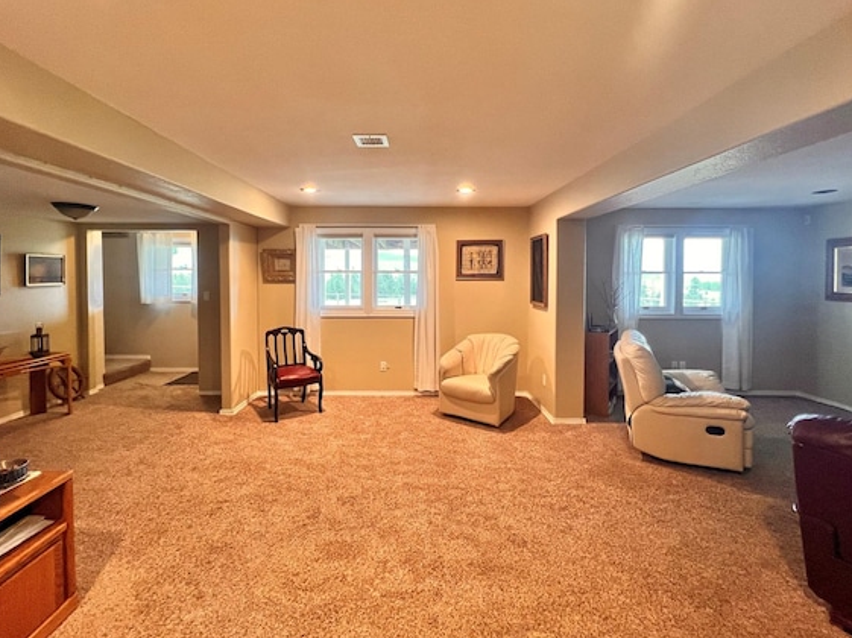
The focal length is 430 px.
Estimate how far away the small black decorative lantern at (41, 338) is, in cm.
486.3
